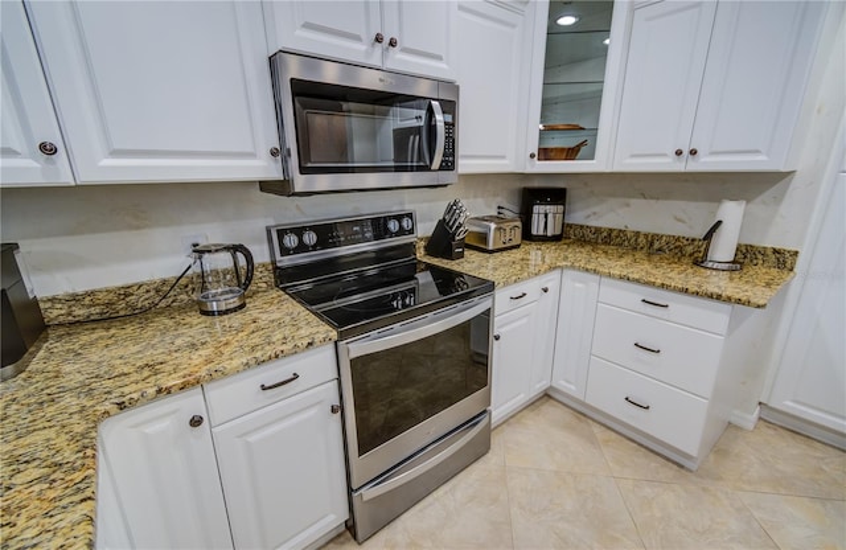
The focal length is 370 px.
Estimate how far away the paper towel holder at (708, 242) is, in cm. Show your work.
Opposite edges: (717, 220), (717, 270)
Real size ~ 23.3 cm
Size in the image = 270 - 220 = 50 px
Depth = focal length * real size / size in the image = 370 * 23.3 / 50 = 172.4 cm
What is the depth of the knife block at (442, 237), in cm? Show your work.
Opposite edges: (424, 247), (464, 247)
Real size ~ 20.9 cm
Size in the image = 464 - 424 = 40 px
Depth = focal length * real size / size in the image = 370 * 20.9 / 40 = 193.3 cm
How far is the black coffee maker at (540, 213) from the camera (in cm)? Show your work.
Opposite edges: (543, 187), (543, 241)
Real size ~ 33.4 cm
Size in the image = 241 - 187 = 54 px
Depth = focal length * real size / size in the image = 370 * 33.4 / 54 = 228.9 cm
